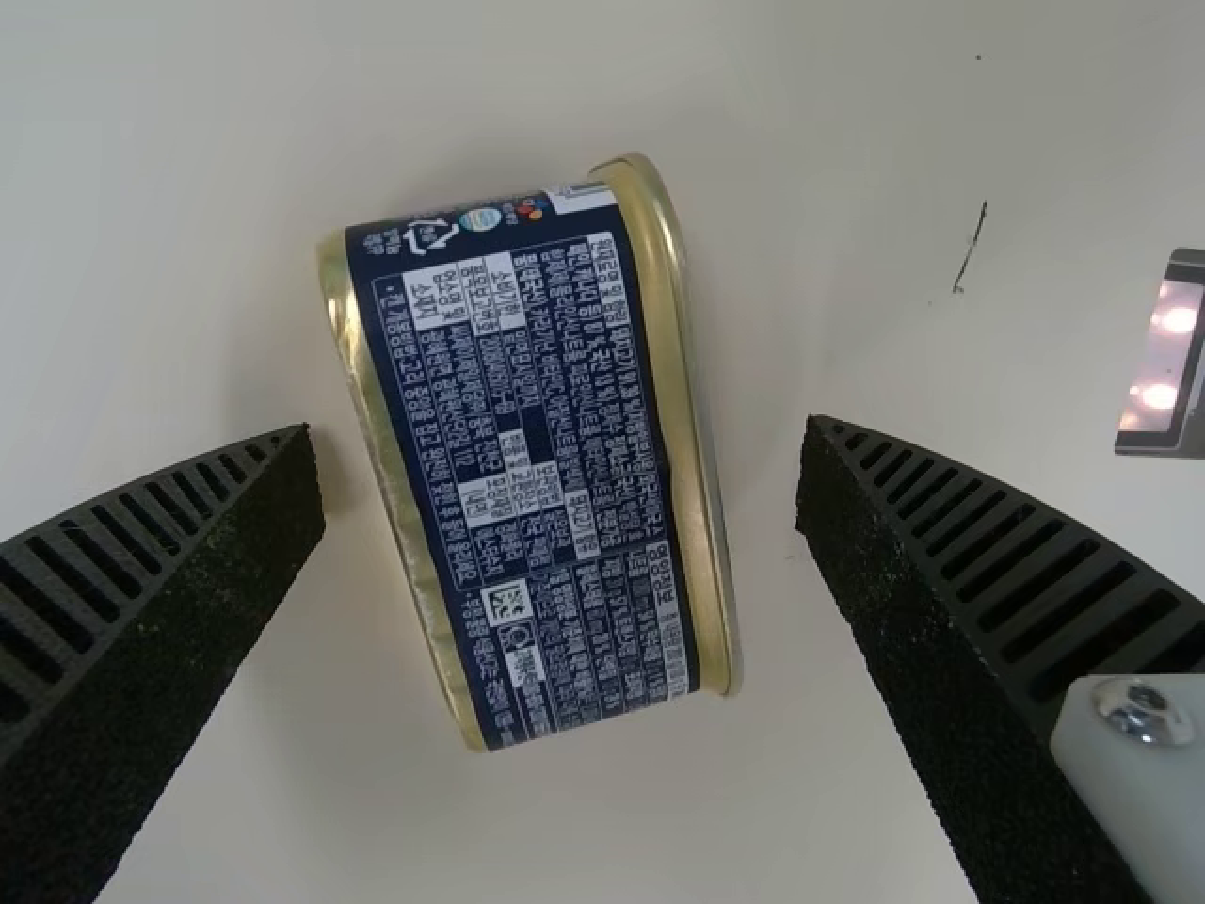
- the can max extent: 9cm
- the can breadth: 5cm
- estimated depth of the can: 11cm
